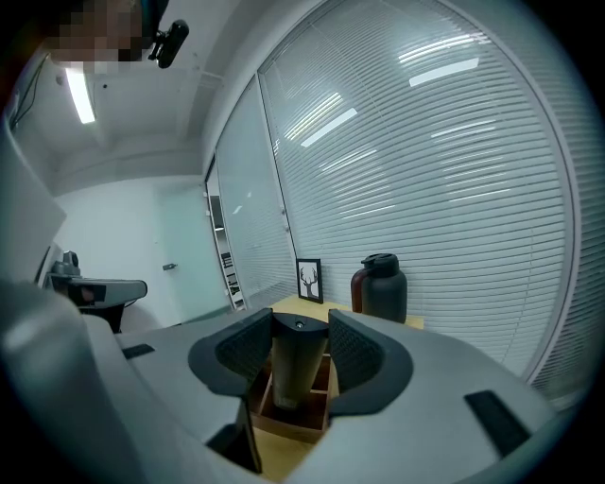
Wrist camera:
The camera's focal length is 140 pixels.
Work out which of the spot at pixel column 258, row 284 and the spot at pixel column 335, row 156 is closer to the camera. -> the spot at pixel column 335, row 156
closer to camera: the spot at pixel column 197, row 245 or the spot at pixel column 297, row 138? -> the spot at pixel column 297, row 138
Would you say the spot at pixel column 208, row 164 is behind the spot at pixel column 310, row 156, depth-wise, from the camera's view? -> yep
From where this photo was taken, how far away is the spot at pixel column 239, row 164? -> roughly 1.030 m
